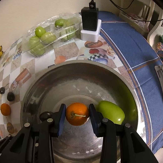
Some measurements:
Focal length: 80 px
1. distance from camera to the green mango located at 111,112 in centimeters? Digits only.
10.5
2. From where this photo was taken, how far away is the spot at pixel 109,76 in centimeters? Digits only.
13.6
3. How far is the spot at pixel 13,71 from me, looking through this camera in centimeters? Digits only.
19.8
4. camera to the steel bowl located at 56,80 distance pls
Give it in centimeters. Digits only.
15.5
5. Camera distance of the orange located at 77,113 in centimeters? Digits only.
9.9
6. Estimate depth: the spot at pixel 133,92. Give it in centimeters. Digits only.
11.1
